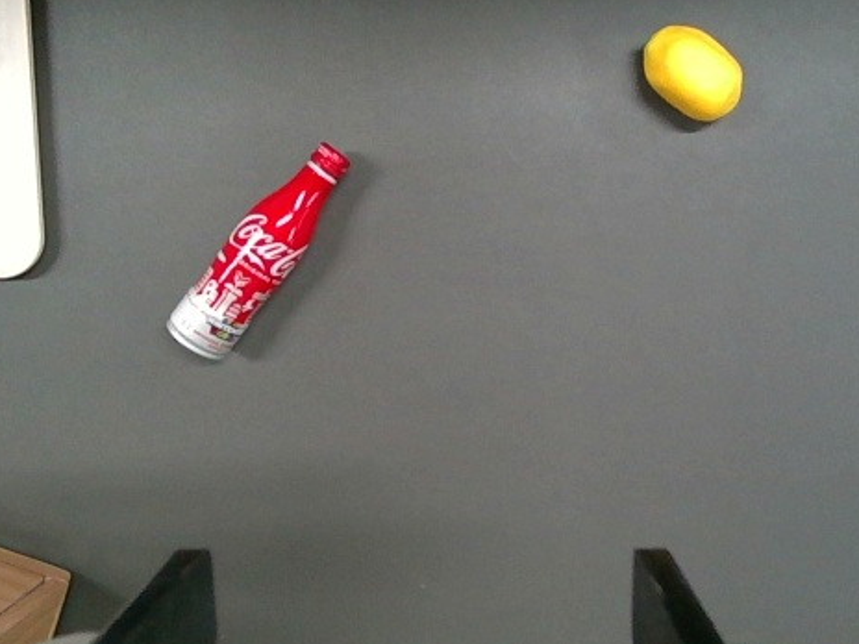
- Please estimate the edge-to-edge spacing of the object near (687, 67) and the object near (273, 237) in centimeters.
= 23
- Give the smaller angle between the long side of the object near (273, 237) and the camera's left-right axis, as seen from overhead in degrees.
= 51
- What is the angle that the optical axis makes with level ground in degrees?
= 82
